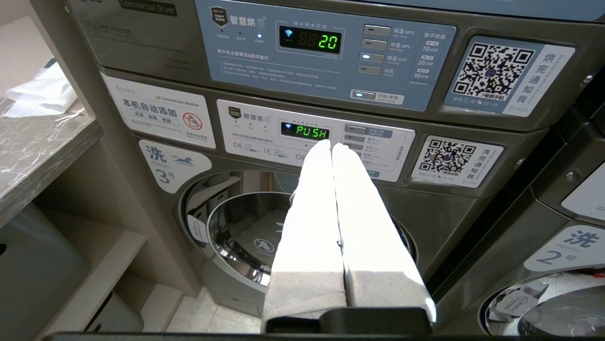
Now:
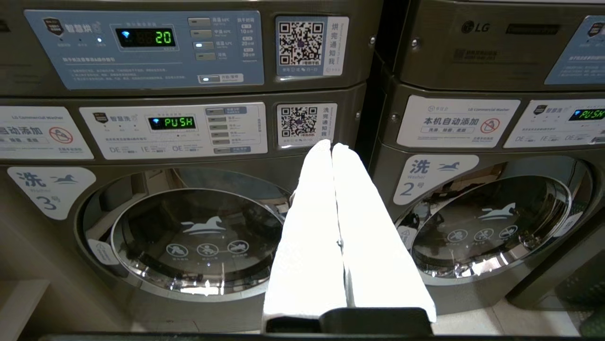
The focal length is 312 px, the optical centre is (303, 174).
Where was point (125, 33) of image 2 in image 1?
[289, 32]
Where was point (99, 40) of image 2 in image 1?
[259, 35]
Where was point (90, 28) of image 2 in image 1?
[254, 22]
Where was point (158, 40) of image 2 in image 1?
[321, 44]
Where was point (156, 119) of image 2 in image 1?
[288, 125]
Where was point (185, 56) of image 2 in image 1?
[345, 66]
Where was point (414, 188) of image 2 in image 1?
[559, 259]
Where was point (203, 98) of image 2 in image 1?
[348, 114]
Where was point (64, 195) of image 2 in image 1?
[179, 174]
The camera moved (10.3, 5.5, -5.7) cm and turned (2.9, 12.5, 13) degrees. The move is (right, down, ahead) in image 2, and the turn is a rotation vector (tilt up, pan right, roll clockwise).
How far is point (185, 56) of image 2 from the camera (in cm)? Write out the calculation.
Same point in image 1: (345, 66)
Lens distortion: small
With the camera's turn undone = (345, 66) rotated by (-2.9, -12.5, -13) degrees = (254, 84)
Disparity in x = 254 − 185 = 69 px
Pixels from centre = 254 − 303 = -49 px
Depth = (focal length × move right − pixels from centre × move ahead) ÷ disparity = (312 × 10.3 − (-49) × (-5.7)) ÷ 69 = (3213.6 − 279.3) ÷ 69 = 2934.3 ÷ 69 = 42.5 cm
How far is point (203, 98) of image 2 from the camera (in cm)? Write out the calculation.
Same point in image 1: (348, 114)
Lens distortion: small
With the camera's turn undone = (348, 114) rotated by (-2.9, -12.5, -13) degrees = (267, 130)
Disparity in x = 267 − 203 = 64 px
Pixels from centre = 267 − 303 = -36 px
Depth = (focal length × move right − pixels from centre × move ahead) ÷ disparity = (312 × 10.3 − (-36) × (-5.7)) ÷ 64 = (3213.6 − 205.2) ÷ 64 = 3008.4 ÷ 64 = 47.0 cm
